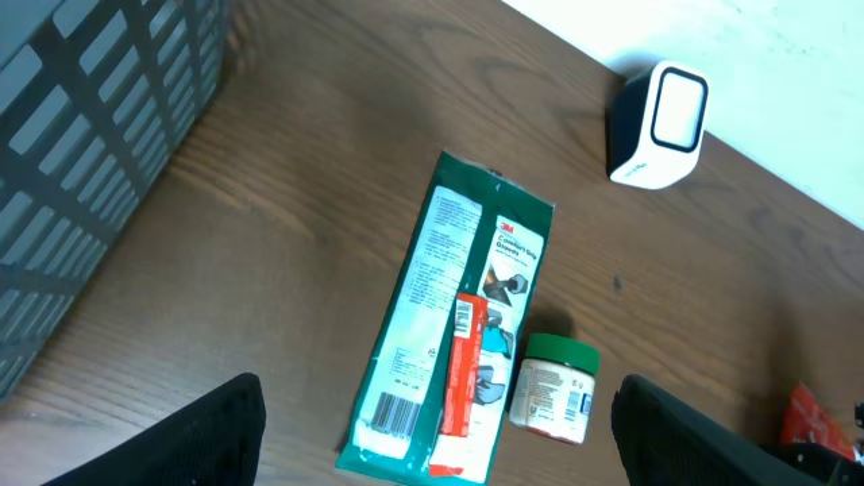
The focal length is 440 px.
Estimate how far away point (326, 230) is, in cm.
39.0
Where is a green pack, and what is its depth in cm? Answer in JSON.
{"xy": [481, 230], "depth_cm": 43.2}
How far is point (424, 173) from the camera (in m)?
0.436
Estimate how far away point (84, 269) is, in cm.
27.8
